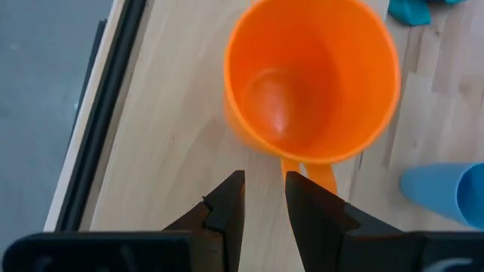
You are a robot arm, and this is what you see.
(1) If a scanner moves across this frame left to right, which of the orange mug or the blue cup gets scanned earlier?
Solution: the orange mug
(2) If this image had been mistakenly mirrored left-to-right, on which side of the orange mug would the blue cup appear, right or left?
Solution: left
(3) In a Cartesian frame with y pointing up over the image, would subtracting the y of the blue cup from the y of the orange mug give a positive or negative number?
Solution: positive
